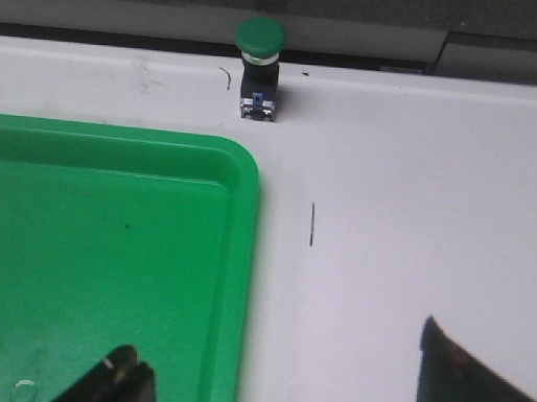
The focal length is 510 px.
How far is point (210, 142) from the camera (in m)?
0.385
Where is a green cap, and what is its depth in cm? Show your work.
Pixel: (260, 36)
Edge pixels: (235, 37), (284, 37)
Size in pixels = 284 − 235 = 49 px
True size ≈ 3.6 cm
Depth = focal length × true size ÷ size in pixels = 510 × 3.6 ÷ 49 = 37.5 cm
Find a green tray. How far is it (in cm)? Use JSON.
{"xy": [93, 239], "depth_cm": 37.5}
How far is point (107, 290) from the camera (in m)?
0.357
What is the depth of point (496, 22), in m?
0.411
